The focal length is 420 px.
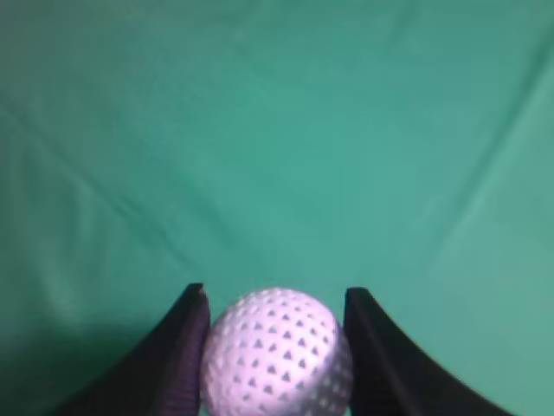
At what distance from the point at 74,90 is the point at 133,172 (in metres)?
0.11

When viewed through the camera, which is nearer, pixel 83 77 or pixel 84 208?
pixel 84 208

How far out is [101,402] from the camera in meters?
0.07

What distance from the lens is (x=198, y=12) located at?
15.44 inches

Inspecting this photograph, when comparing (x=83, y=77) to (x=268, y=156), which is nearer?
(x=268, y=156)

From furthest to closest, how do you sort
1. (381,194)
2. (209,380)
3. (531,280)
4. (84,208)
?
(84,208)
(381,194)
(531,280)
(209,380)

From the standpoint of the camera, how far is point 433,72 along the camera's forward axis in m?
0.32

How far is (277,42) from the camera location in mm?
361

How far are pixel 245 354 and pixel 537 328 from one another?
22.1 centimetres

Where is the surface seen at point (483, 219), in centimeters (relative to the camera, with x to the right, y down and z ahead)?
(13.0, 1.7, 27.2)

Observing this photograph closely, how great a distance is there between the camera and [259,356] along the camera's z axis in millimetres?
90

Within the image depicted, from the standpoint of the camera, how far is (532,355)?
0.783ft

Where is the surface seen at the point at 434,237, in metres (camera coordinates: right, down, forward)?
(0.100, 0.029, 0.274)

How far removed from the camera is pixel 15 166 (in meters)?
0.37

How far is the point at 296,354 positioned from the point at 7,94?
0.43 m

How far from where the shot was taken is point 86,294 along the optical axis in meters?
0.31

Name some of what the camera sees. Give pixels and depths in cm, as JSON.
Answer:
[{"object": "ball", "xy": [277, 354], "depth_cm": 9.0}]

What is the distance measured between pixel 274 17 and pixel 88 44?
0.18 metres
